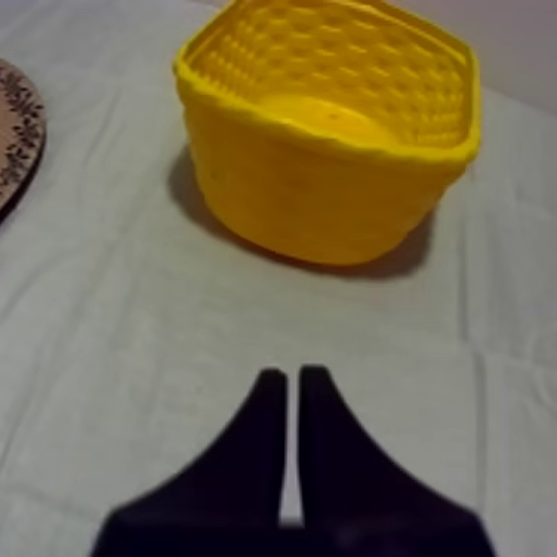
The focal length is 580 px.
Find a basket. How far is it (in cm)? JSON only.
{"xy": [328, 83], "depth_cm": 46.8}
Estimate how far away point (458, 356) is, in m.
0.342
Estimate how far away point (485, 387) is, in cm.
33.1
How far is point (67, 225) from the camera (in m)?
0.333
